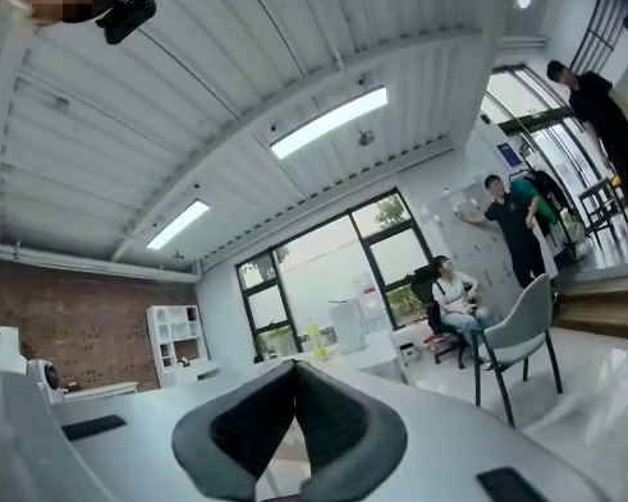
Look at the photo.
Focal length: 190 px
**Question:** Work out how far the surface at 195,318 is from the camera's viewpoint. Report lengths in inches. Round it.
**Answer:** 136in.

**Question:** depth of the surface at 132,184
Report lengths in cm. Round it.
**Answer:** 163cm.

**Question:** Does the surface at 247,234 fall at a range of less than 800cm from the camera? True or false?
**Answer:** True.

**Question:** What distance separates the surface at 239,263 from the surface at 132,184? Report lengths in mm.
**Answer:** 2524mm.

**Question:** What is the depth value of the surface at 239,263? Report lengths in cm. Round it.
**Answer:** 385cm.

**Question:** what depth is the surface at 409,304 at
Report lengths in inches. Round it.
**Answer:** 109in.

